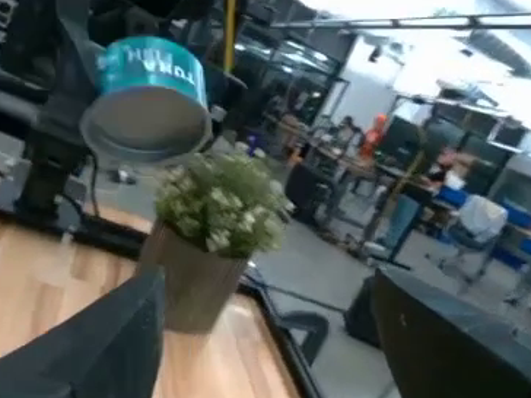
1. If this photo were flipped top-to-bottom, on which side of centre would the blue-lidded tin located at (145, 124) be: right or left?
left
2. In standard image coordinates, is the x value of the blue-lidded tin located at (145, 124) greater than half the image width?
no
